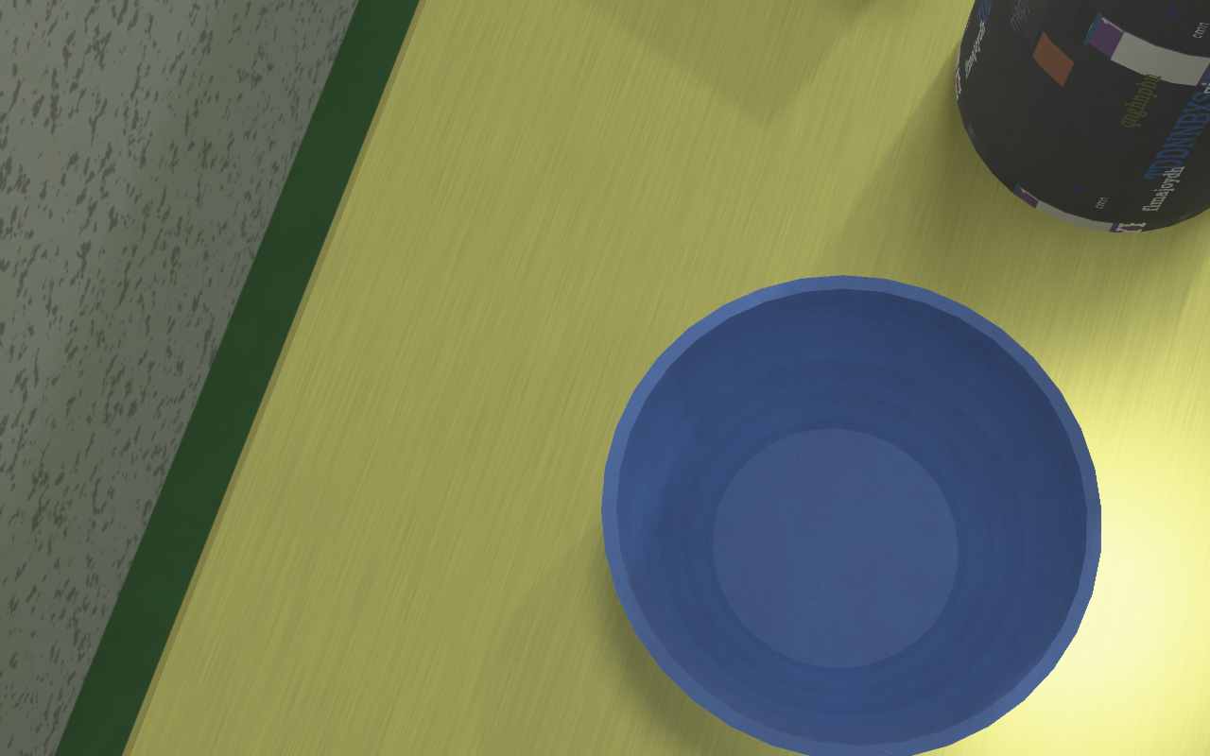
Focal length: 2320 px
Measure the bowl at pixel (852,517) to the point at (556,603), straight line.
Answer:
The distance is about 0.065 m.
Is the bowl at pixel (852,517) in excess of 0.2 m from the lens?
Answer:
yes
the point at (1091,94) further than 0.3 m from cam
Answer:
yes
